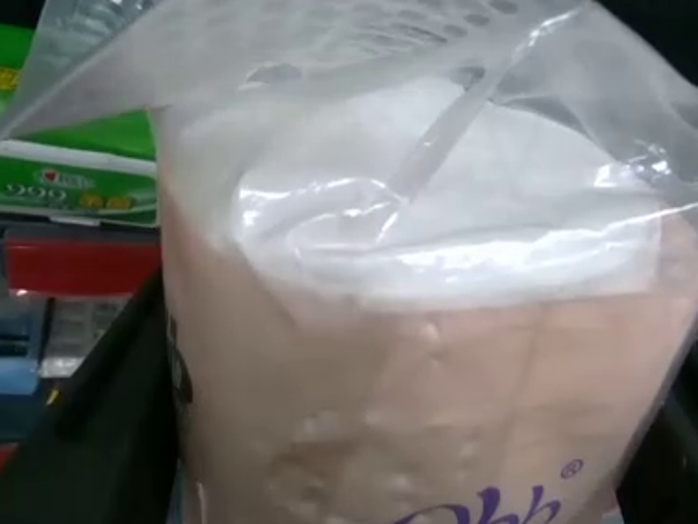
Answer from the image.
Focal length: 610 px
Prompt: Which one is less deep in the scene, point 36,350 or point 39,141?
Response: Point 39,141

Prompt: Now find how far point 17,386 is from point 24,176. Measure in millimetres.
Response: Approximately 466 mm

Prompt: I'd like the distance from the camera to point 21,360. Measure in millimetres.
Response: Approximately 698 mm

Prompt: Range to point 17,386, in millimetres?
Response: Approximately 706 mm

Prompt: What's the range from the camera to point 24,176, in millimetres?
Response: Approximately 339 mm

